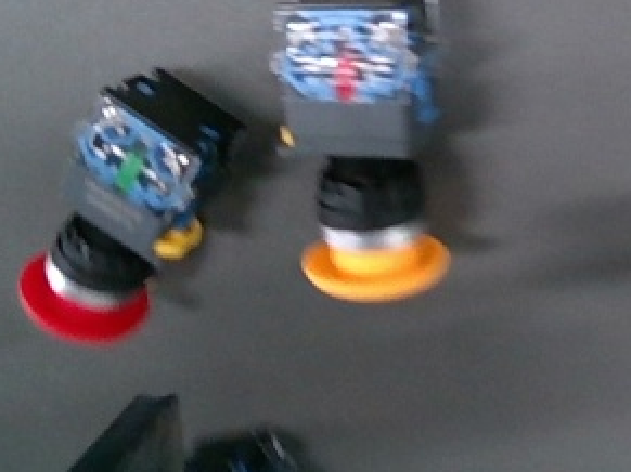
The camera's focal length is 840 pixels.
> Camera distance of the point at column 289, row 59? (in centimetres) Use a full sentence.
The range from the camera to the point at column 289, row 59 is 21.0 cm.
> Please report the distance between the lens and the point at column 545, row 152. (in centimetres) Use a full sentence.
The point at column 545, row 152 appears at a camera distance of 22.5 cm.
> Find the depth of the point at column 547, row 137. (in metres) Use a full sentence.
From where the picture was taken, the point at column 547, row 137 is about 0.223 m away.
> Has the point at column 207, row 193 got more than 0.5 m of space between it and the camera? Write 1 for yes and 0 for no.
0
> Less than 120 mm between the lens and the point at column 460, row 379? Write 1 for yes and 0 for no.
0
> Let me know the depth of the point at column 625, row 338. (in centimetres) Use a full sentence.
The camera is separated from the point at column 625, row 338 by 24.1 cm.
